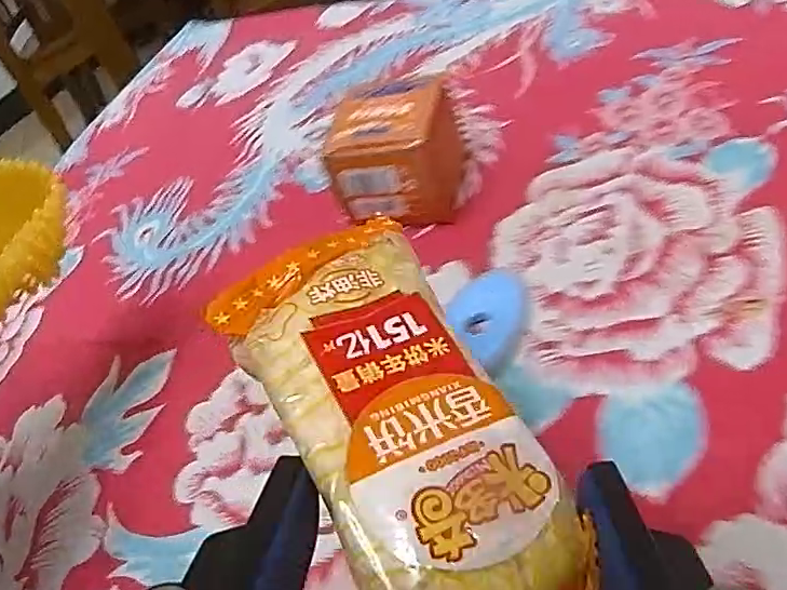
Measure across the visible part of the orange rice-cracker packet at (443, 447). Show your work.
Actual size ≈ 3.6 cm
Opposite edges: (326, 502), (515, 414)
Size in pixels = √((515 - 326)² + (502 - 414)²) = 208 px
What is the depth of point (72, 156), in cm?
42.4
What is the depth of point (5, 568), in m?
0.216
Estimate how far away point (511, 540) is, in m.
0.102
